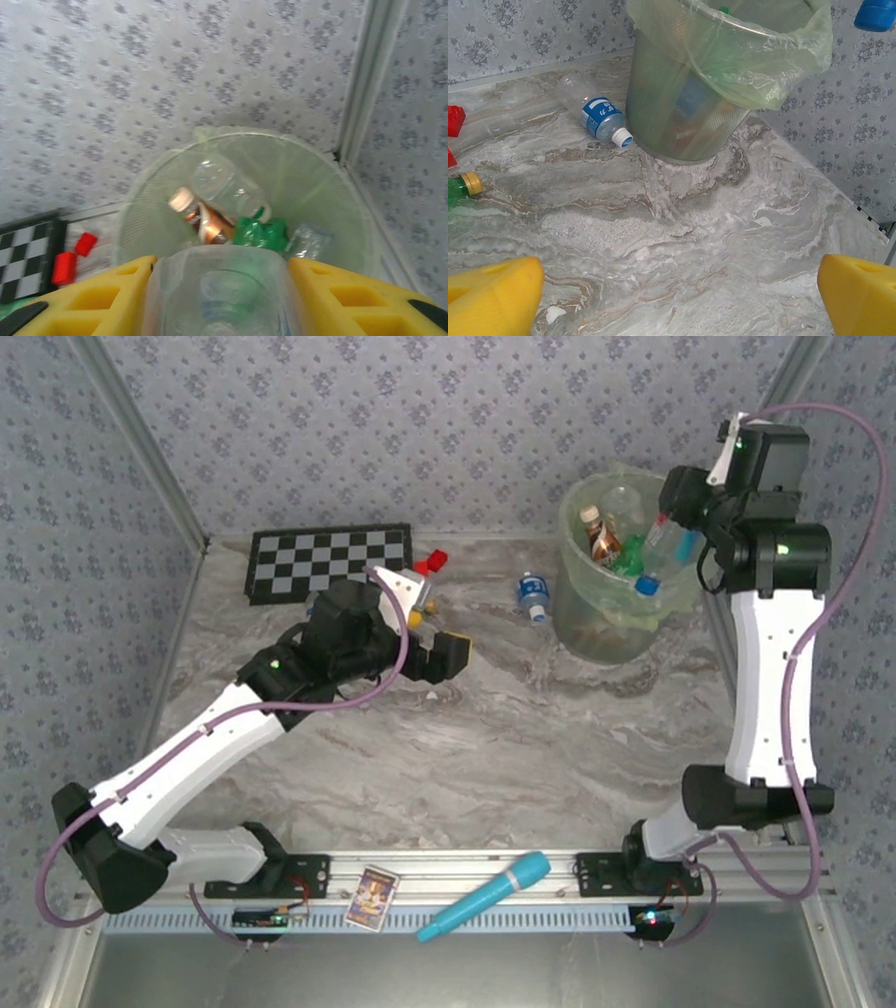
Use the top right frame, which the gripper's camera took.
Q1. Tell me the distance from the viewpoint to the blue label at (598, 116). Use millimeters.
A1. Approx. 456 mm

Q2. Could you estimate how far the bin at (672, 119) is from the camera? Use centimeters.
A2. Approx. 42.7 cm

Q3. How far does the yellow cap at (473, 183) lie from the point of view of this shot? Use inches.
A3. Approx. 14.3 in

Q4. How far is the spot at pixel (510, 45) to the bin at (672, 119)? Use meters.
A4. Approx. 0.357 m

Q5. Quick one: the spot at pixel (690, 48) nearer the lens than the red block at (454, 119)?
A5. Yes

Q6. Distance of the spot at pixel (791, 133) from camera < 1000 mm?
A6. Yes

